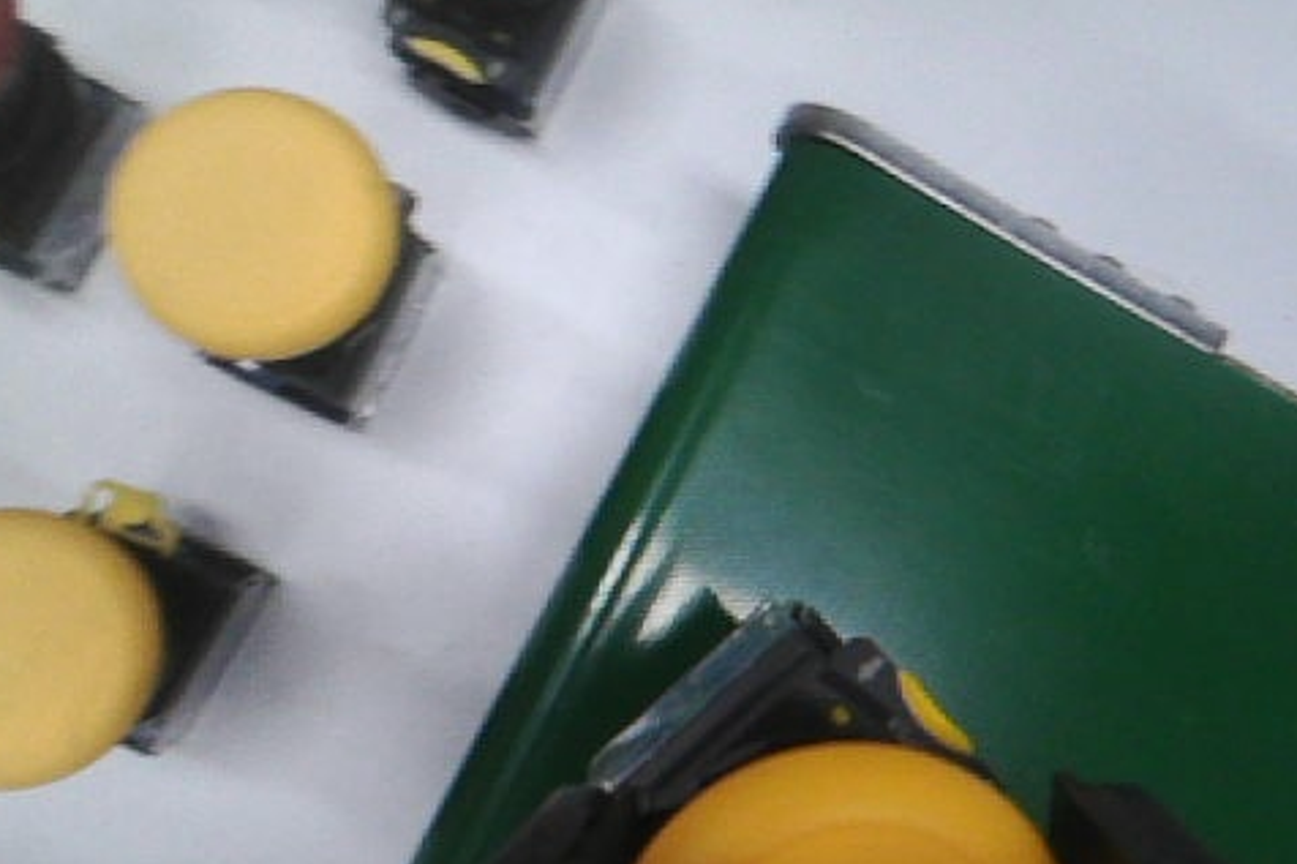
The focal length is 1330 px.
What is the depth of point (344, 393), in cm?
23.3
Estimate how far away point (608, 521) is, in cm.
20.6
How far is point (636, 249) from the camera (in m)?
0.272
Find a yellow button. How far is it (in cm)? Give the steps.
Pixel: (252, 205)
Edge pixels: (194, 102), (318, 348)
Apparent size = sqrt((318 - 194)**2 + (348 - 102)**2) = 275 px
Physical size ~ 3.7 cm
Distance from the camera = focal length * physical size / apparent size = 1330 * 3.7 / 275 = 17.9 cm
